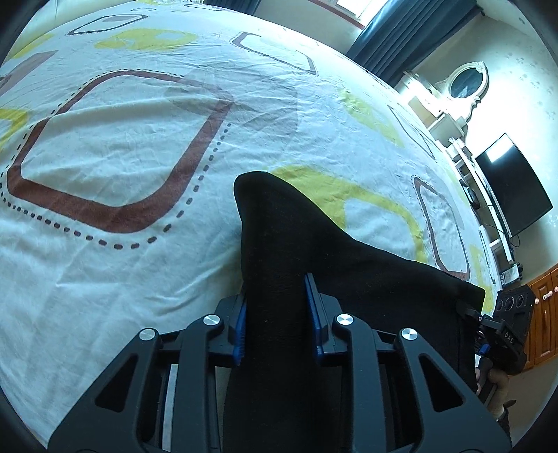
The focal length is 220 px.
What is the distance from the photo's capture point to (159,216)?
0.425ft

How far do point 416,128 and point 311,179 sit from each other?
87.9 cm

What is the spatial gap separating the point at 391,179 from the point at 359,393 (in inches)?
13.30

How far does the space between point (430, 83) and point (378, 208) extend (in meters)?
3.242

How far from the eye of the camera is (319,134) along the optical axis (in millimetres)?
270

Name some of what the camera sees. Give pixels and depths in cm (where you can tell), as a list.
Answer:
- bed (140,251): 11.3 cm
- wooden cabinet (544,314)
- dark curtain (401,38)
- white mirror (467,84)
- dark screen (513,185)

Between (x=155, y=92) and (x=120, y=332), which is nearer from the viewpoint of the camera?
(x=120, y=332)

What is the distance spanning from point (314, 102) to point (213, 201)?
0.282 meters

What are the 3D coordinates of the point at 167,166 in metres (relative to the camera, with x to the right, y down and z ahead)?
(-0.087, -0.046, 0.150)

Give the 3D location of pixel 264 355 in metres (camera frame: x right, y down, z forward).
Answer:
(-0.006, 0.059, 0.085)

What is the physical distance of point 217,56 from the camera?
28.5cm

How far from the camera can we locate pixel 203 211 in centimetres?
14.6

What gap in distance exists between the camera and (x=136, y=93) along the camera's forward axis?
6.70 inches

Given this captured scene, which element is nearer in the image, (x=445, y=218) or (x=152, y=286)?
(x=152, y=286)

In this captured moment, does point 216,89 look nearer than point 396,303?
No

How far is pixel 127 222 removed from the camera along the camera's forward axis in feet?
0.384

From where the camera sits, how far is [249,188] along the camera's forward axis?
120 mm

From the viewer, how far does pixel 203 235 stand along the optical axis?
138 millimetres
